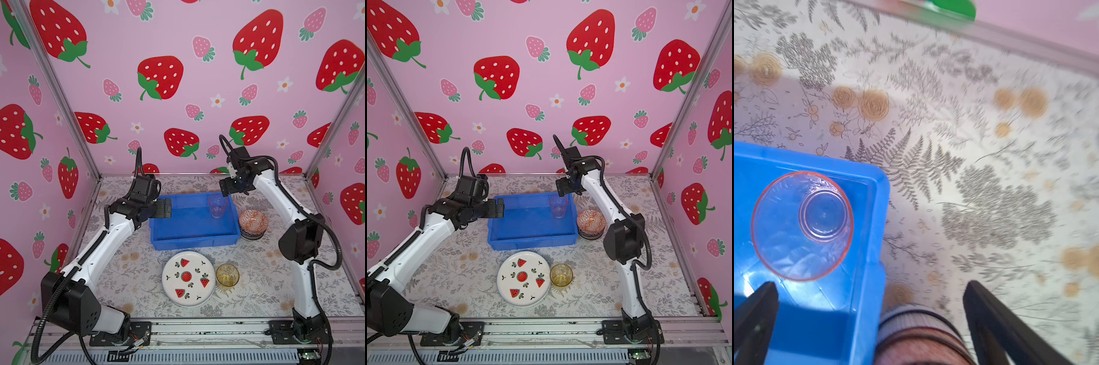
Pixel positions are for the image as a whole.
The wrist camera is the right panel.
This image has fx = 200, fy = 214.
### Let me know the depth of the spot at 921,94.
roughly 28.0 centimetres

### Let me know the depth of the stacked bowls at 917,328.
roughly 19.5 centimetres

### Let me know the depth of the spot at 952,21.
roughly 30.1 centimetres

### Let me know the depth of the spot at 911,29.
roughly 27.6 centimetres

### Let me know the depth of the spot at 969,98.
roughly 29.7 centimetres

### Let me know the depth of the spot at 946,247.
roughly 29.0 centimetres

